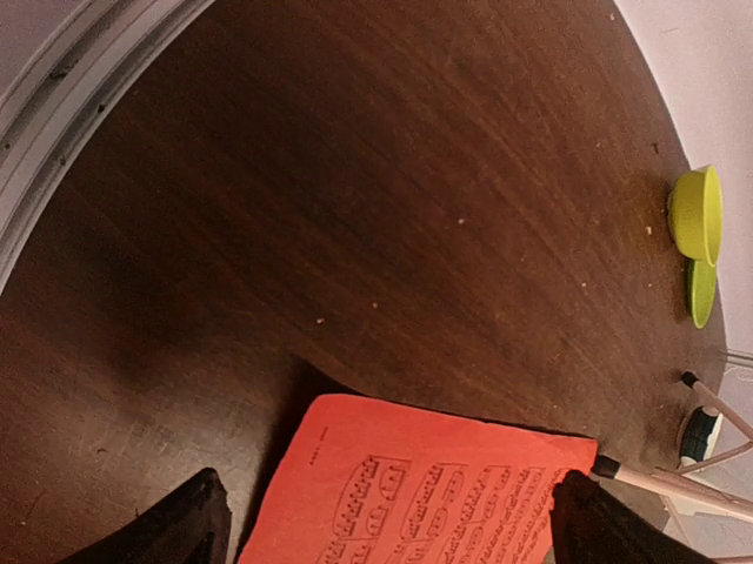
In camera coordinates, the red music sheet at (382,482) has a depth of 0.18 m.
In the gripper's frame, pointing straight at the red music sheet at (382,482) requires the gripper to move down.
